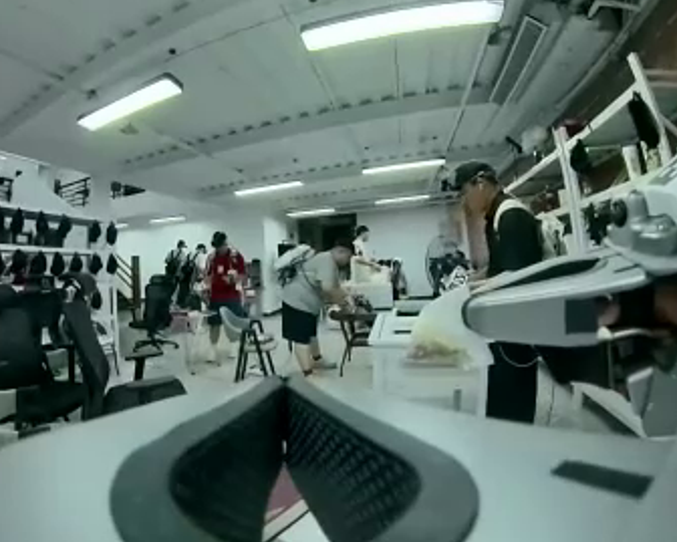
Which one is closer up, point (494, 59) or point (279, 222)? point (494, 59)
How far away does point (136, 89) sit from the point where this was shot (feet)? 5.3 feet
Identify the one closer to the camera: point (508, 53) or point (105, 295). point (508, 53)
distance from camera to point (295, 277) (feet)? 9.5 feet
Is point (403, 91) at less than 4 feet from the camera? Return a boolean. false
